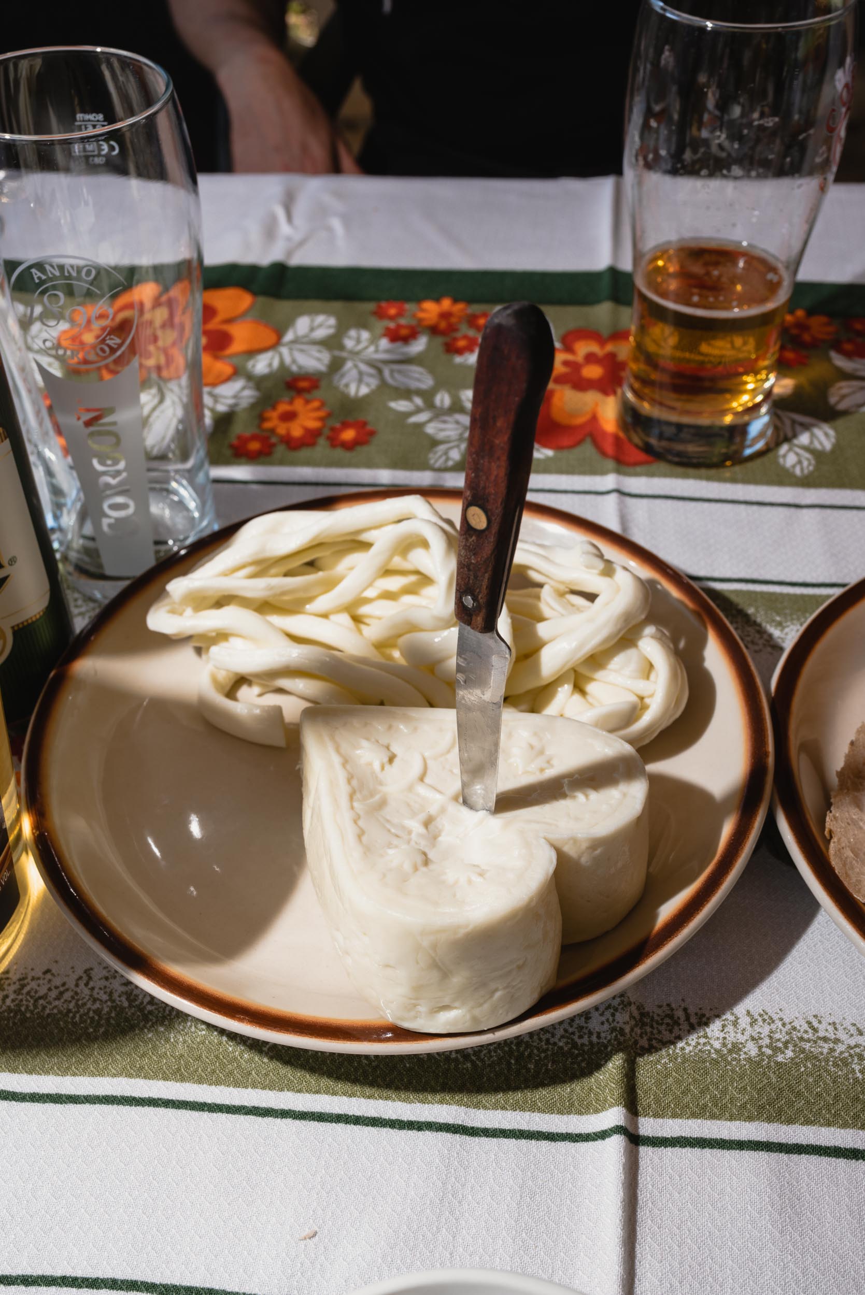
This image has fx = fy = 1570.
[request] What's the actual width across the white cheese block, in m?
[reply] 0.11 metres
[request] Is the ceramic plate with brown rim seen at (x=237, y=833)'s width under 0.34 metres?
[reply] yes
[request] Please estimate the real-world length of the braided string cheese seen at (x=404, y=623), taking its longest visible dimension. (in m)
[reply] 0.20 metres
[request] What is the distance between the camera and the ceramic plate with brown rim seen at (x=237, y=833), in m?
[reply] 0.58 metres
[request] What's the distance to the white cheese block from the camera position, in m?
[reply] 0.51 metres
